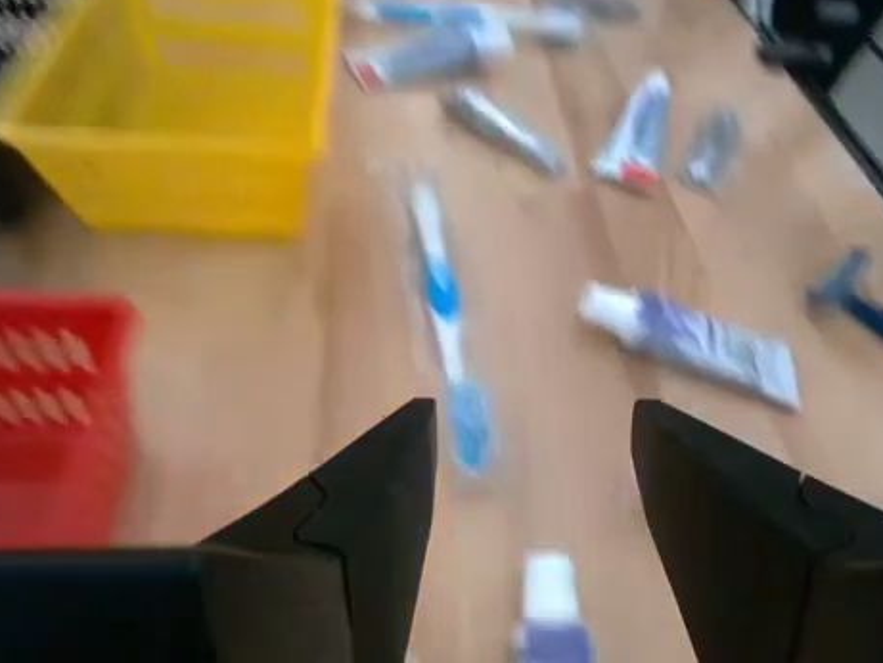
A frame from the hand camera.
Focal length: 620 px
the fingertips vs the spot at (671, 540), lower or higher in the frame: Higher.
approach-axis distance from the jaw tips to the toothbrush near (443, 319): 0.149 m.
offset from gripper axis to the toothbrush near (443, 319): 0.027 m left, 0.031 m down.
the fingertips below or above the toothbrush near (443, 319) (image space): Below.
